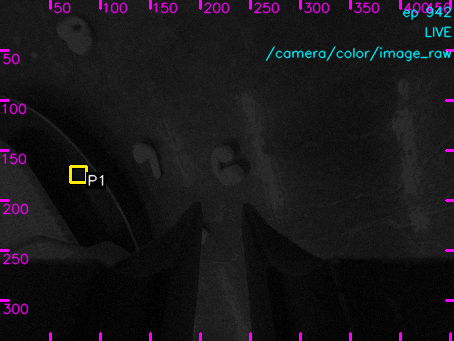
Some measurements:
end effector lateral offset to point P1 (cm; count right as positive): -14.6
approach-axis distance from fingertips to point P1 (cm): 9.7
